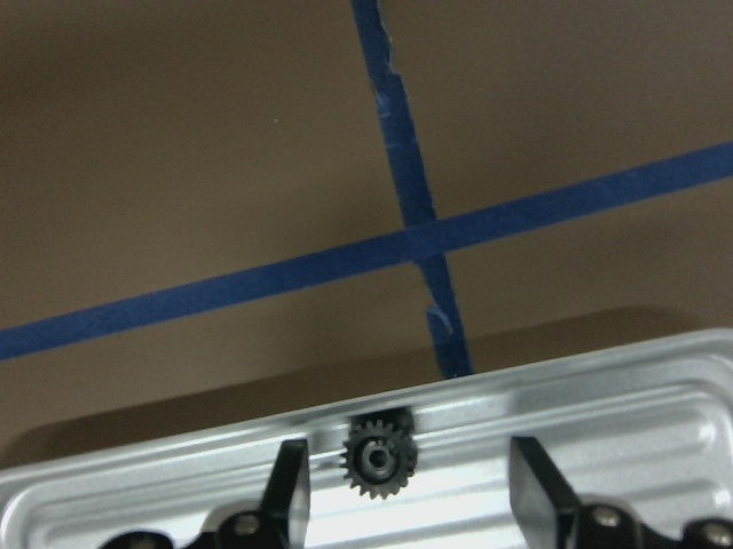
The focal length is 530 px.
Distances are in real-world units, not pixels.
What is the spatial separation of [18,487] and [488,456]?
0.15m

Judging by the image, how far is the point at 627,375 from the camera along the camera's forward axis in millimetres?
154

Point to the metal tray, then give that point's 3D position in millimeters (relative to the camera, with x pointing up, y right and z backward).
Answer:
(641, 378), at (-30, 79, -154)

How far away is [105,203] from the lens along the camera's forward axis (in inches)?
6.87

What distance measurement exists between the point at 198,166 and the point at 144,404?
79 mm

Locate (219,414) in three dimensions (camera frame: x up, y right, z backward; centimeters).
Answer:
(-4.4, -4.7, -16.9)

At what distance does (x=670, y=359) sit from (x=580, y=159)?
0.209ft

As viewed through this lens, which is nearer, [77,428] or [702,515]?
[702,515]

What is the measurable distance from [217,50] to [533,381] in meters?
0.14

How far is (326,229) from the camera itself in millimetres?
167

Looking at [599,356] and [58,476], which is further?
[58,476]

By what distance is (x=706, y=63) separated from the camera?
0.16 m

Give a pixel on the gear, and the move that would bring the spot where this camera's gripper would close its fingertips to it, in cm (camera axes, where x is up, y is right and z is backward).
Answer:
[380,458], offset (0.5, -0.8, 0.7)

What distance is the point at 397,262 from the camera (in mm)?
165

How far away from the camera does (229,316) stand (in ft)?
0.56

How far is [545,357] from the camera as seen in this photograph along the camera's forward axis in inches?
6.28

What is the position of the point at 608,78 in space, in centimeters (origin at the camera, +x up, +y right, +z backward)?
(5.9, 7.2, -16.0)

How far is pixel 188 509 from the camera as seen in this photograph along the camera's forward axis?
16.8 cm
